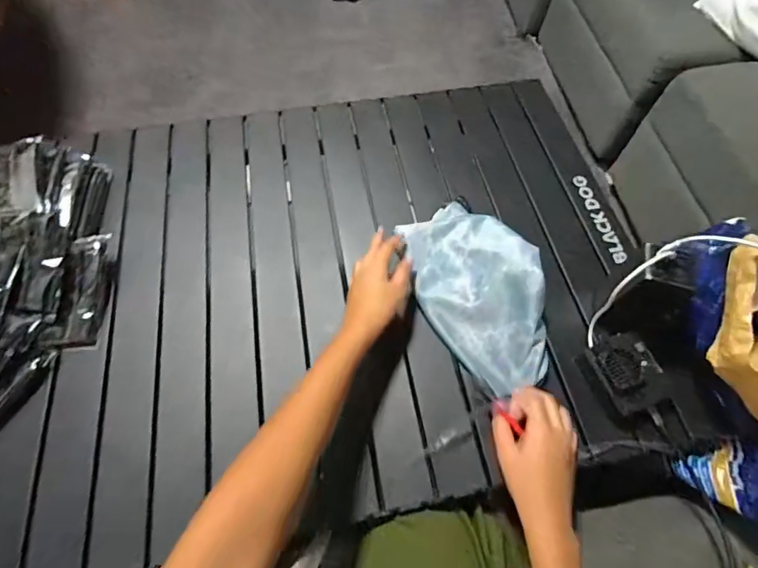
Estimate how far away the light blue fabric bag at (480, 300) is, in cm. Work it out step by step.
Edge pixels: (450, 203), (523, 387)
Actual span ≈ 24.4 cm
Span in pixels = √((523 − 450)² + (387 − 203)²) = 198 px
Focal length ≈ 450 px
Distance = focal length × actual span / span in pixels = 450 × 24.4 / 198 = 55.5 cm
